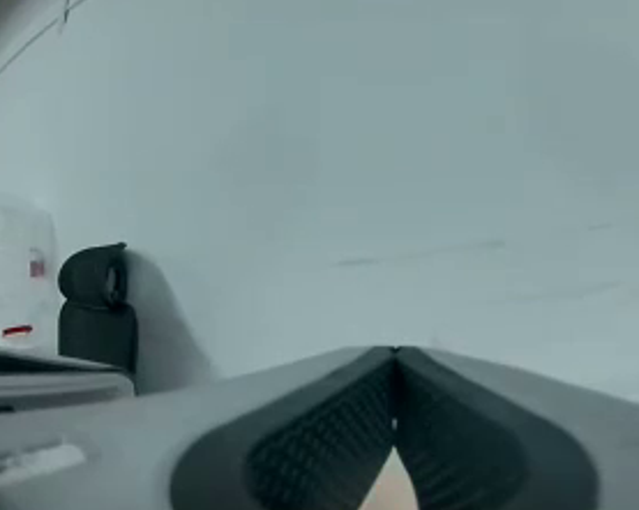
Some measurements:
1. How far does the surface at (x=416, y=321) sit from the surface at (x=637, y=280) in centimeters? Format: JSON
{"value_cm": 41.5}
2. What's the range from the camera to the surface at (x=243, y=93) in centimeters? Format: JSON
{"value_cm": 77.8}
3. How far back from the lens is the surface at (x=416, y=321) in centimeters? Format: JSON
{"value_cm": 64.8}
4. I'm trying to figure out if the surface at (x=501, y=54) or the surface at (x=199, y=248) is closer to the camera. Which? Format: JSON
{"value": "surface at (x=501, y=54)"}
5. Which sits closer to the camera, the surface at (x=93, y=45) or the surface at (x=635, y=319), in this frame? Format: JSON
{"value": "surface at (x=635, y=319)"}
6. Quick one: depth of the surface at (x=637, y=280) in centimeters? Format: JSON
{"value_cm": 46.4}
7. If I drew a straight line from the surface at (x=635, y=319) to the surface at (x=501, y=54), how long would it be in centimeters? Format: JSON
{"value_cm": 56.5}
